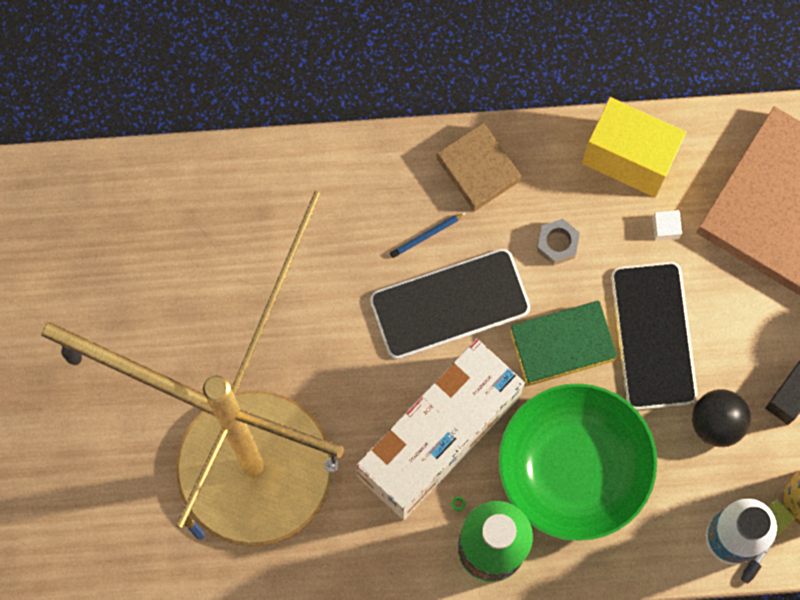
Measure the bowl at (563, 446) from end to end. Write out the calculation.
Real size ≈ 15.1 cm
Endpoints: (522, 405), (633, 517)
Size in pixels = √((633 - 522)² + (517 - 405)²) = 158 px
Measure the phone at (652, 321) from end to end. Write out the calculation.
Real size ≈ 14.5 cm
Endpoints: (645, 264), (663, 407)
Size in pixels = √((663 - 645)² + (407 - 264)²) = 144 px
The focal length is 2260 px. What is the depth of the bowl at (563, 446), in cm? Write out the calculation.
Depth = focal length × real size / size in pixels = 2260 × 15.1 / 158 = 216.0 cm
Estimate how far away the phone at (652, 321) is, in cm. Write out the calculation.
Depth = focal length × real size / size in pixels = 2260 × 14.5 / 144 = 227.6 cm
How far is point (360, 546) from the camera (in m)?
2.187
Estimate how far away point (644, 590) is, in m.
2.180
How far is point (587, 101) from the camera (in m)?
3.206
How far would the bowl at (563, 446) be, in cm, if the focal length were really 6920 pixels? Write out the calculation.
Depth = focal length × real size / size in pixels = 6920 × 15.1 / 158 = 661.3 cm
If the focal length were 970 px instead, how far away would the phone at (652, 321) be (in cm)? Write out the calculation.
Depth = focal length × real size / size in pixels = 970 × 14.5 / 144 = 97.7 cm
